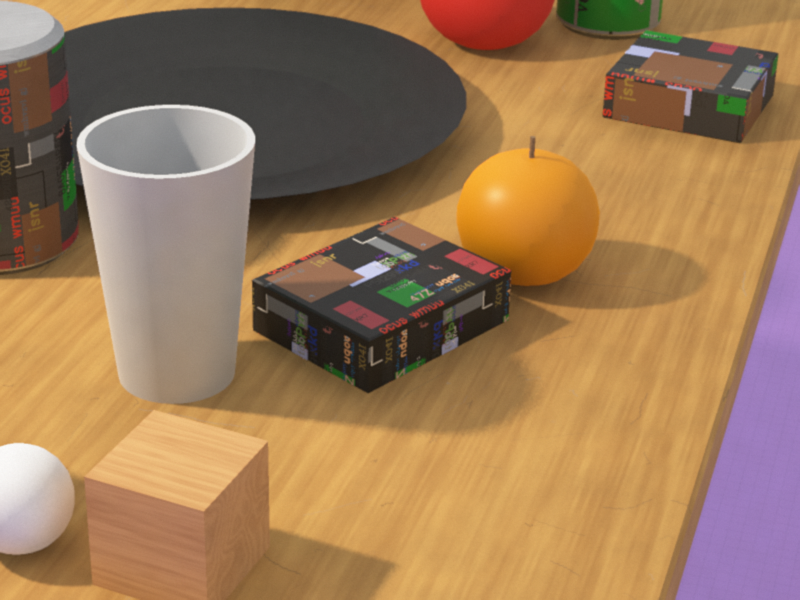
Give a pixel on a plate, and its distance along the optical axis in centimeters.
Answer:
(276,82), 103.8 centimeters

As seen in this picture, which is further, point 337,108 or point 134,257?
point 337,108

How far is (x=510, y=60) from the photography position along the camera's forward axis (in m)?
1.09

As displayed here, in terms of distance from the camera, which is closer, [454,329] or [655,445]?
[655,445]

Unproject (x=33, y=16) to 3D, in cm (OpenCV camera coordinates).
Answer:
(-16.7, -12.9, 82.5)

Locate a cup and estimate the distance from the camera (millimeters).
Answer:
(170, 243), 702 millimeters

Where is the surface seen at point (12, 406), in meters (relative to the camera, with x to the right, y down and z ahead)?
(-0.159, 0.044, 0.742)

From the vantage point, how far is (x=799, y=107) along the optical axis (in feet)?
3.39

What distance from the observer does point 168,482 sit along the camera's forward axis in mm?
618

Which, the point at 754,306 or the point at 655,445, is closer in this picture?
the point at 655,445

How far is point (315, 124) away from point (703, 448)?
34.7 cm

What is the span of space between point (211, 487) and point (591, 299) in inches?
10.70

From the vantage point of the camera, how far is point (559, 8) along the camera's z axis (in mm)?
1131

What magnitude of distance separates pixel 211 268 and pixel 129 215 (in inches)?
1.60

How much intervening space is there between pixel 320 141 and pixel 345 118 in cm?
3.4

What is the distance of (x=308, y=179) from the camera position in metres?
0.91

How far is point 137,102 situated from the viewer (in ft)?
3.31

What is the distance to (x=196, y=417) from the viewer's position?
2.422ft

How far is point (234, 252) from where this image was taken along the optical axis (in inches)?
28.46
